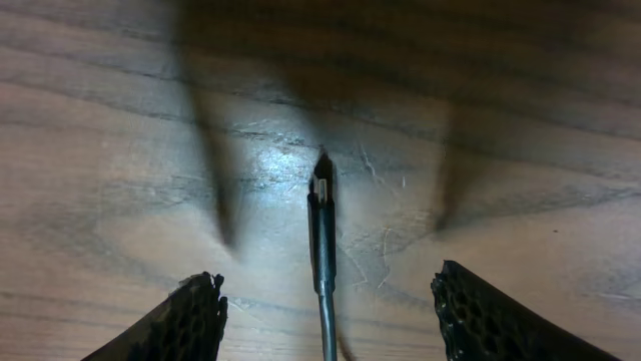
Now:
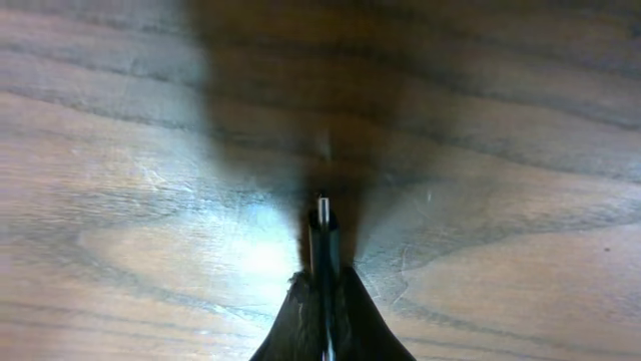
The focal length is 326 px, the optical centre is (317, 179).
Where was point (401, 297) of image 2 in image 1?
[384, 281]
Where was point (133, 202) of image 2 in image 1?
[150, 190]
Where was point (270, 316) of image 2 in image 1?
[265, 304]
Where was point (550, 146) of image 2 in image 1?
[498, 139]
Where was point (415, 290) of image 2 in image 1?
[396, 274]
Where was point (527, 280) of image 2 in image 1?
[492, 262]
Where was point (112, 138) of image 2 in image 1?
[138, 133]
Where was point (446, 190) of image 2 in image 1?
[417, 177]
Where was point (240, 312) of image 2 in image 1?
[238, 300]
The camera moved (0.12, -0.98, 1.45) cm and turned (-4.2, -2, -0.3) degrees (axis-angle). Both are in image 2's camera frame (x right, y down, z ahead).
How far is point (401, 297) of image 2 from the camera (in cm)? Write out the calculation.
In image 1: (384, 281)
Lens distortion: small
With the camera's turn undone = (384, 281) rotated by (4.2, 2, 0.3) degrees = (394, 256)
Disparity in y = 256 - 297 = -41 px
Pixels from centre = 256 - 179 = 77 px
Depth = (focal length × move down - pixels from centre × move ahead) / disparity = (326 × (-0.98) - 77 × 1.45) / (-41) = (-319.48 - 111.65) / (-41) = -431.13 / (-41) = 10.5 cm
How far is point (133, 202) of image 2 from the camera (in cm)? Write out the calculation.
In image 1: (150, 190)
Lens distortion: small
With the camera's turn undone = (150, 190) rotated by (4.2, 2, 0.3) degrees = (164, 165)
Disparity in y = 165 - 202 = -37 px
Pixels from centre = 165 - 179 = -14 px
Depth = (focal length × move down - pixels from centre × move ahead) / disparity = (326 × (-0.98) - (-14) × 1.45) / (-37) = (-319.48 - (-20.3)) / (-37) = -299.18 / (-37) = 8.1 cm
